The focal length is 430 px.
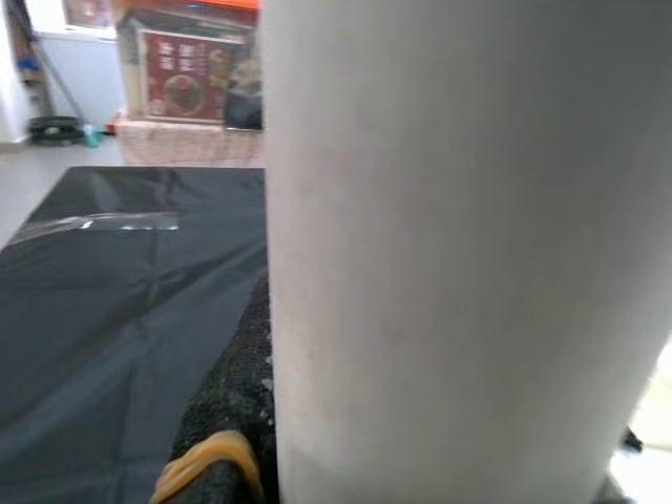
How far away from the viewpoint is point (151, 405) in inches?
10.75

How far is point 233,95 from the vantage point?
0.95m

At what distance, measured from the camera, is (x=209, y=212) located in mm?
541

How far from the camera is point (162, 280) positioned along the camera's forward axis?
0.39 metres

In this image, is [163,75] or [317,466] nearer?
[317,466]

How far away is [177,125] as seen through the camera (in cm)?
95.3

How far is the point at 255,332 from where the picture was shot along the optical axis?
0.07 metres

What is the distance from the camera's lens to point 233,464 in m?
0.06

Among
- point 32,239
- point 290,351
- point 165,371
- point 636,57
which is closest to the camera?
point 636,57

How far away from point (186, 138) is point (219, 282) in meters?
0.67

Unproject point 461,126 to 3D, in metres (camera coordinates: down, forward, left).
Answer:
(-0.012, 0.042, -0.012)

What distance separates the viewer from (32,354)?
299 millimetres

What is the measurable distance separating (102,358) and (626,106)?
13.45 inches

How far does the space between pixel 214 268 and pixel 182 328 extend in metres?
0.10

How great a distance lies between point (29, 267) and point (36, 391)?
0.559ft

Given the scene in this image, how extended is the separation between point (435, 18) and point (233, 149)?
39.77 inches

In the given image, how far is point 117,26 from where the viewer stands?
87.2 cm

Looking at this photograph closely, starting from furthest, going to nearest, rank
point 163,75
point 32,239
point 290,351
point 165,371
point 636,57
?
point 163,75 → point 32,239 → point 165,371 → point 290,351 → point 636,57

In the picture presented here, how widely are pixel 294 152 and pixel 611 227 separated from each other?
36 millimetres

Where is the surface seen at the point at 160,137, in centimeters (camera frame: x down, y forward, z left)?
(-25.3, 94.3, 40.4)

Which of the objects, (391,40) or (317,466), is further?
(317,466)

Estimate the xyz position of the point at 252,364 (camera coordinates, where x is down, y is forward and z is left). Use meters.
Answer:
(0.019, 0.069, 0.014)

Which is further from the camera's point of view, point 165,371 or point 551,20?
point 165,371
